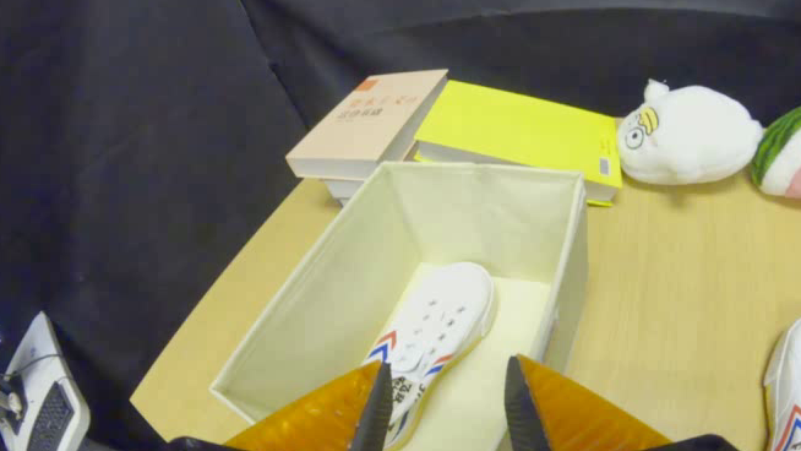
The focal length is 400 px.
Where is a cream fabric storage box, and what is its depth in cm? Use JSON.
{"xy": [439, 213], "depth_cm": 37.4}
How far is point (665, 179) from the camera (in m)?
0.438
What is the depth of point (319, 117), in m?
0.975
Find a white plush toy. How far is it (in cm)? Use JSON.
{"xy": [690, 134], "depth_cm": 39.9}
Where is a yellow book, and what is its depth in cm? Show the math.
Pixel: (488, 124)
Opposite edges: (425, 116), (619, 163)
Size in pixels = √((619 - 425)² + (163 - 116)²) = 200 px
True size ≈ 26.2 cm
Distance from the camera = focal length × true size / size in pixels = 400 × 26.2 / 200 = 52.4 cm
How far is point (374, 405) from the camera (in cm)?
10.9
